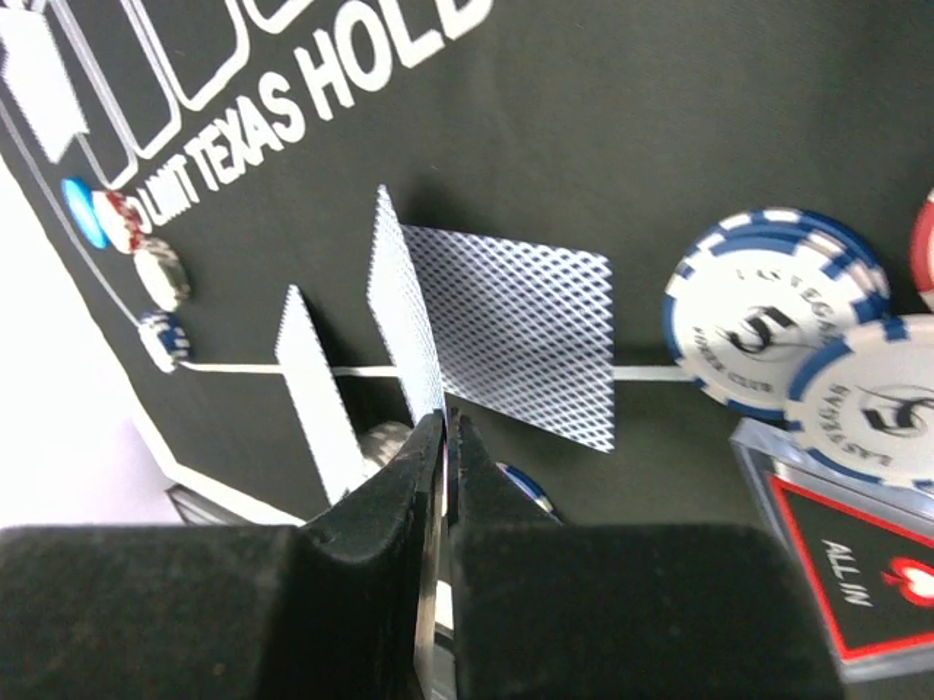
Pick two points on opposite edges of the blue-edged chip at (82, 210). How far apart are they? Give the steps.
True size ≈ 5.0 cm
Edges: (72, 178), (95, 247)
Size in the image = sqrt((95 - 72)^2 + (247 - 178)^2) = 73 px
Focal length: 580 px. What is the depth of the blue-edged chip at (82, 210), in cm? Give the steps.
Depth = focal length * true size / size in the image = 580 * 5.0 / 73 = 39.7 cm
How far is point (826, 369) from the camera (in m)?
0.103
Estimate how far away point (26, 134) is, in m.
0.429
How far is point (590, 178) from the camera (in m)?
0.134
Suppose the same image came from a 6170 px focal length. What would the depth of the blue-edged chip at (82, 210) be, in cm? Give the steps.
Depth = focal length * true size / size in the image = 6170 * 5.0 / 73 = 422.6 cm
